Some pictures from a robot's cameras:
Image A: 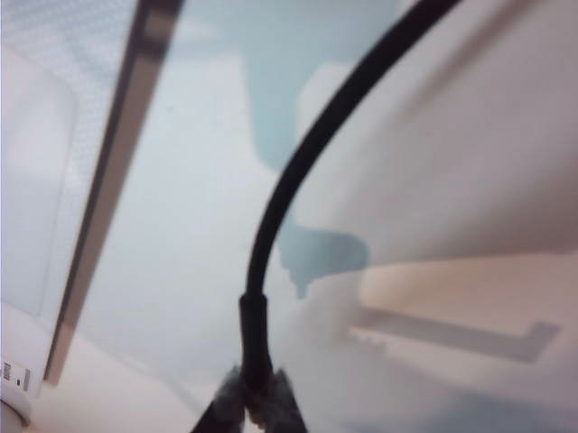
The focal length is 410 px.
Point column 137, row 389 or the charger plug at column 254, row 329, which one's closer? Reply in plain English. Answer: The charger plug at column 254, row 329, I think.
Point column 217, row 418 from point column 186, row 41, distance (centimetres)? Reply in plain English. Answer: I'd say 7.5 cm.
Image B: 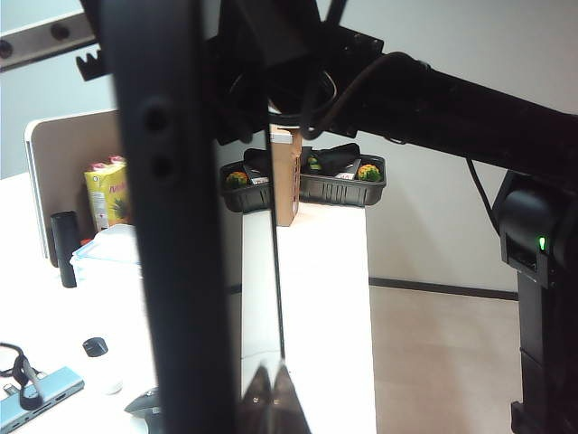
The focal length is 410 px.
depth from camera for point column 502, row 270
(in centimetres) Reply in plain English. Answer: Maybe 235.9 cm.
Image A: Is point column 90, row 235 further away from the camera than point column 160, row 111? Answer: Yep.
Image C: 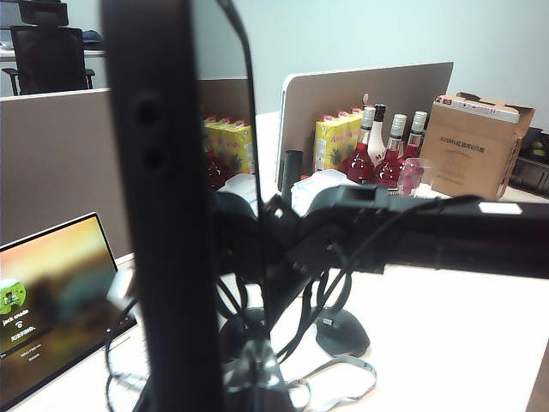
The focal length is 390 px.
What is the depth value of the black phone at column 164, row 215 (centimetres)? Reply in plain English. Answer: The camera is 6.8 cm from the black phone at column 164, row 215.
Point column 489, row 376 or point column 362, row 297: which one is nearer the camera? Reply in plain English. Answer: Closer: point column 489, row 376
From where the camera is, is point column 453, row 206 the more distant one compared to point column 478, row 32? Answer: Nope.
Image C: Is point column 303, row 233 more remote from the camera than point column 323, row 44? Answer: Nope.
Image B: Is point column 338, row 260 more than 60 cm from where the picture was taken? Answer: Yep.
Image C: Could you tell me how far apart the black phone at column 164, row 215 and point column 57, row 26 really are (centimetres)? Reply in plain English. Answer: Close to 357.8 cm.
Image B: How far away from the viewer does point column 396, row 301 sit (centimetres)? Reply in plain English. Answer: Around 237.8 cm.
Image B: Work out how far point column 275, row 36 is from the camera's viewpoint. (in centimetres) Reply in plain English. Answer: Its depth is about 15.0 cm.
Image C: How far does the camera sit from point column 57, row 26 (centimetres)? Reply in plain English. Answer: Roughly 292.8 cm.
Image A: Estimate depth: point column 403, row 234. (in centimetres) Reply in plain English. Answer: Depth: 10.2 cm.
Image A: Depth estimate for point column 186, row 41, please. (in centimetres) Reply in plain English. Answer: About 8.5 cm from the camera.
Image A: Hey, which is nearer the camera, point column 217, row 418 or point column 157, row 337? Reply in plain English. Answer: Point column 217, row 418.
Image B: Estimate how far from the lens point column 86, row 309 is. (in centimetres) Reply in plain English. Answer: I'd estimate 81.3 cm.
